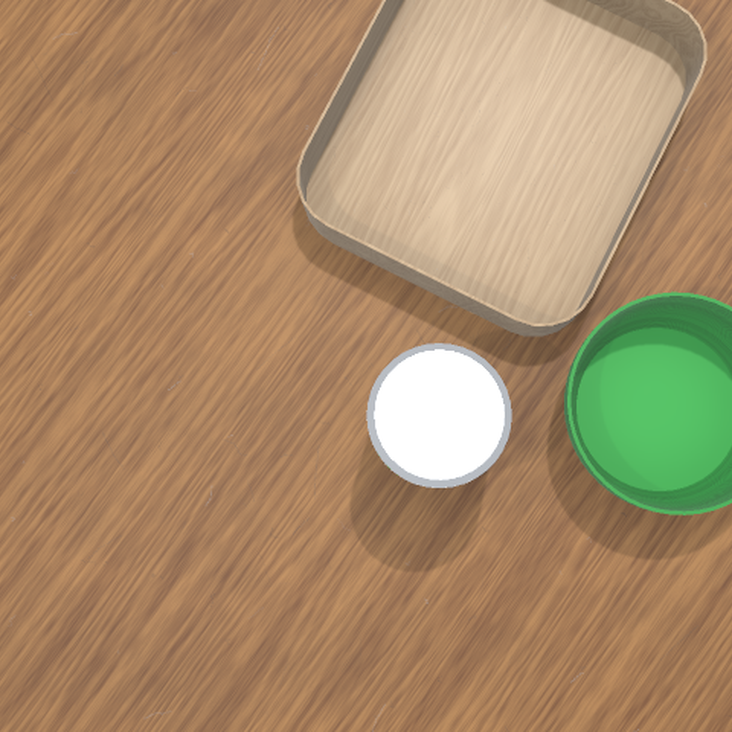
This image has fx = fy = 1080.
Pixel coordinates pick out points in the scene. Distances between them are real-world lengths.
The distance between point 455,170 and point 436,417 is 19.4 cm.
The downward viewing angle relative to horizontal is 83 degrees.
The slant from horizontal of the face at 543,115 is 0 degrees.
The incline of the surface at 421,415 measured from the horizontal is 0 degrees.
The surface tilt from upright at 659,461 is 90 degrees.
